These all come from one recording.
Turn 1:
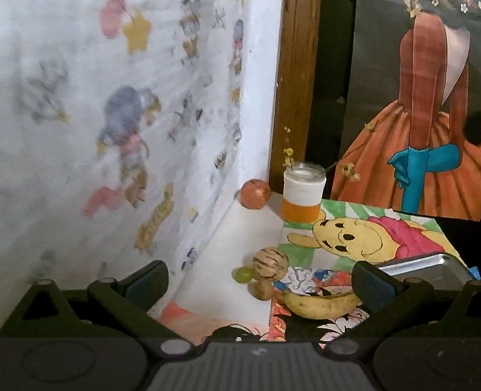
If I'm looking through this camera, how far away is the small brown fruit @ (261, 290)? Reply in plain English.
I'd say 35.7cm.
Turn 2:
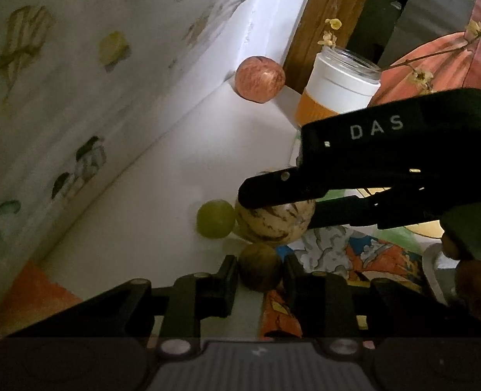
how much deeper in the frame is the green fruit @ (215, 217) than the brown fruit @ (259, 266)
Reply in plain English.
2.6cm.
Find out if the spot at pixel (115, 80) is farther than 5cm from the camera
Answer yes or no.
Yes.
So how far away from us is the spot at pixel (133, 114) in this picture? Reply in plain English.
Looks like 13.7cm.
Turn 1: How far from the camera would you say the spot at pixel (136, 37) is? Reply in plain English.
The spot at pixel (136, 37) sits about 15.5cm away.
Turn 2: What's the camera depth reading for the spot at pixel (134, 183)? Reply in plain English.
The spot at pixel (134, 183) sits about 19.5cm away.
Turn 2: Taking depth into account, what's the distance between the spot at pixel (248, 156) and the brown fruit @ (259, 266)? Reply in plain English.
It's about 13.2cm.
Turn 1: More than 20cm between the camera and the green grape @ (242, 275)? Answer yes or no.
Yes.
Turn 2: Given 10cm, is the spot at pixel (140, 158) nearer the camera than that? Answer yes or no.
No.
